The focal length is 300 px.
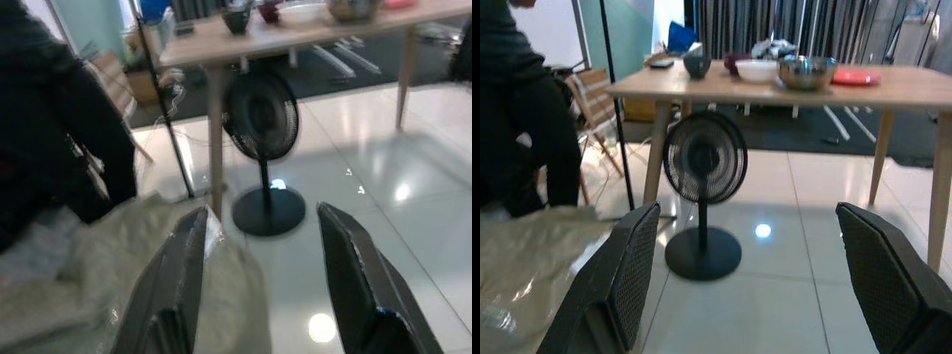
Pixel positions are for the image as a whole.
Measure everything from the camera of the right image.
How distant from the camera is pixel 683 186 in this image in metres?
0.957

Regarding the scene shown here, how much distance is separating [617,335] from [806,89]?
2.722 feet

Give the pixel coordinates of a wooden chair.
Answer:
(598, 89)

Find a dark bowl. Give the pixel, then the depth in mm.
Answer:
(697, 66), 887 mm

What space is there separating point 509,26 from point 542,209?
0.533 meters

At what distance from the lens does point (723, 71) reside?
102.8cm

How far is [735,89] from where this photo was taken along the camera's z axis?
2.680ft

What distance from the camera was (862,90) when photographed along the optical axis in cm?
85.2

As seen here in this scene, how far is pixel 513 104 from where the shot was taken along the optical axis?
32.65 inches

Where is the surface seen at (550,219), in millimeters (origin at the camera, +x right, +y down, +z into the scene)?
(-456, 126, 821)

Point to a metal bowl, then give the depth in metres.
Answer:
(805,72), 0.778 metres

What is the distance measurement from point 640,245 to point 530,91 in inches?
36.87

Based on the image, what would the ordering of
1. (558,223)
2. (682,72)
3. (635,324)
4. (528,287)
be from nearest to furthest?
1. (635,324)
2. (528,287)
3. (558,223)
4. (682,72)

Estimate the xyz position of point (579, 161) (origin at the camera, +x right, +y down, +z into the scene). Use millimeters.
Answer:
(-440, -38, 961)

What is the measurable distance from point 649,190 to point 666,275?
0.329 meters

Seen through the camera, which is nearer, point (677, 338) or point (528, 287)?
point (528, 287)

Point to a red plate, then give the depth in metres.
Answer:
[857,76], 0.937 metres

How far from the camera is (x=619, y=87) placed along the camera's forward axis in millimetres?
809

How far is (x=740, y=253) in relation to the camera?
3.780 ft

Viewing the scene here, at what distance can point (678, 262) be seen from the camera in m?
1.105

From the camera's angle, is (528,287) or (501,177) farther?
(501,177)

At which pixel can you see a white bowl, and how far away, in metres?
(756, 70), 0.896 metres

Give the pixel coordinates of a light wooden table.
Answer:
[775,86]
